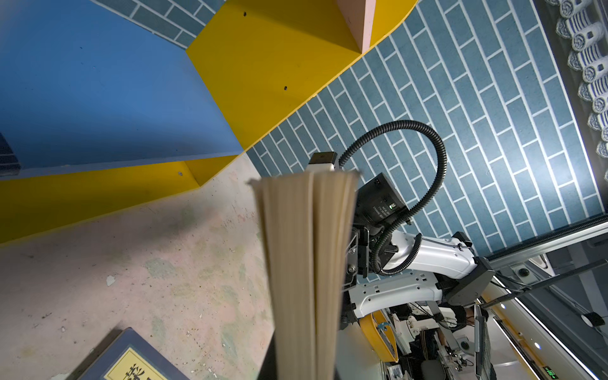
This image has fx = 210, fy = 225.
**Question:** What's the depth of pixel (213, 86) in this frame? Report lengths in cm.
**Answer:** 40 centimetres

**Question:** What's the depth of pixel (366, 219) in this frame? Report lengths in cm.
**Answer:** 30 centimetres

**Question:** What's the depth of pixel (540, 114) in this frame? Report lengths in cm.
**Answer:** 57 centimetres

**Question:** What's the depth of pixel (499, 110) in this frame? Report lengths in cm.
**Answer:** 59 centimetres

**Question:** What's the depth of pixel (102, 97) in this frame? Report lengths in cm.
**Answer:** 21 centimetres

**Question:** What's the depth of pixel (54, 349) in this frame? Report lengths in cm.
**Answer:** 21 centimetres

